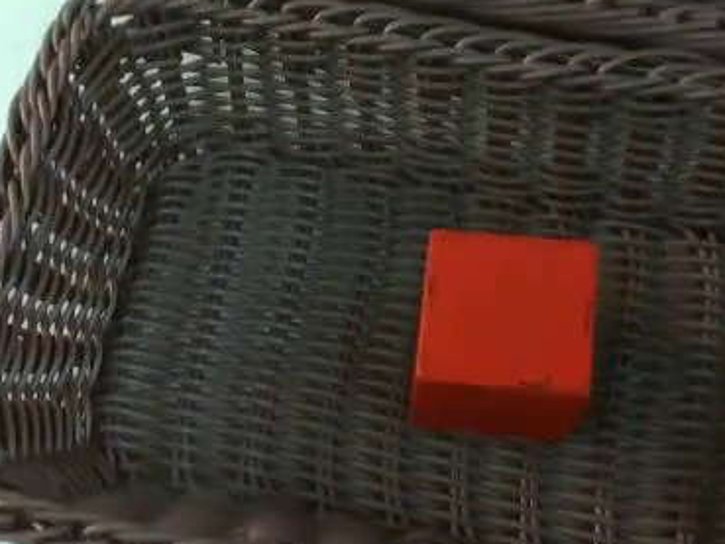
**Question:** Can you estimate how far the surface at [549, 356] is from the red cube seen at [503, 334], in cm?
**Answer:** 1.4

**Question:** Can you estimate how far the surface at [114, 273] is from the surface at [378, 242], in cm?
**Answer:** 9.0

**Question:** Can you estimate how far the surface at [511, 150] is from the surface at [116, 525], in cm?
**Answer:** 17.9

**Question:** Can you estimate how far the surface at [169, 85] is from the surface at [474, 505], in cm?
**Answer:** 17.3

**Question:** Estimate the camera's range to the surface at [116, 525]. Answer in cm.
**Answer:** 32.2

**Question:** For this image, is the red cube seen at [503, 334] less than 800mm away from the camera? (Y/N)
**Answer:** Y.

